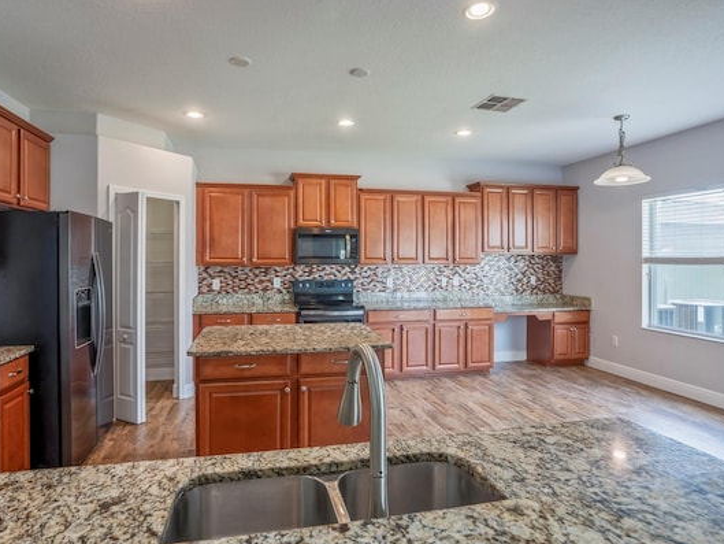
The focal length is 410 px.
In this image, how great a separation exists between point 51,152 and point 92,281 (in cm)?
142

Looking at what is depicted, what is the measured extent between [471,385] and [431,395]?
1.98 feet

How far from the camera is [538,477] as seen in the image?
97 cm

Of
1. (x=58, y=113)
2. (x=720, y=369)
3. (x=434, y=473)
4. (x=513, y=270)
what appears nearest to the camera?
(x=434, y=473)

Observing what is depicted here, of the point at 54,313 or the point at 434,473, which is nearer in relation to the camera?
the point at 434,473

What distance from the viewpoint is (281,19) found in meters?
2.22

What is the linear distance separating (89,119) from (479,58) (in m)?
3.25

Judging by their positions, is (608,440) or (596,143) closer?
(608,440)

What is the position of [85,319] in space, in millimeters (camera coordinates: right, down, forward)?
(-1845, 319, 2623)

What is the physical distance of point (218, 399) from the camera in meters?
2.16

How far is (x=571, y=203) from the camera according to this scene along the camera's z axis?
18.3 feet

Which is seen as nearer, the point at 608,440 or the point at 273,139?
the point at 608,440

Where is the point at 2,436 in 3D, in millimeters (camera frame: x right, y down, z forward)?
(-1901, 867, 2055)

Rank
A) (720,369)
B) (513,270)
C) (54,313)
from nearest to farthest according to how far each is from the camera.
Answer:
1. (54,313)
2. (720,369)
3. (513,270)

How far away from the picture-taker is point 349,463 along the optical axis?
104 cm

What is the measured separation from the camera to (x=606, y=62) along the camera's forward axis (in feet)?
9.11

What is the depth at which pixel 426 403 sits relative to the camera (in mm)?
3968

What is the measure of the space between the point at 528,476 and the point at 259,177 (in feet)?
14.6

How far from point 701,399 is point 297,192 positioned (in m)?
4.51

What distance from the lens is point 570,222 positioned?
558 centimetres

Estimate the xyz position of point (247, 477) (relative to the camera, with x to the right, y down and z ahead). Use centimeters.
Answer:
(-28, 50, 98)

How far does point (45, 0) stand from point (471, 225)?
4.42m

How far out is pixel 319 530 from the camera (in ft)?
2.30
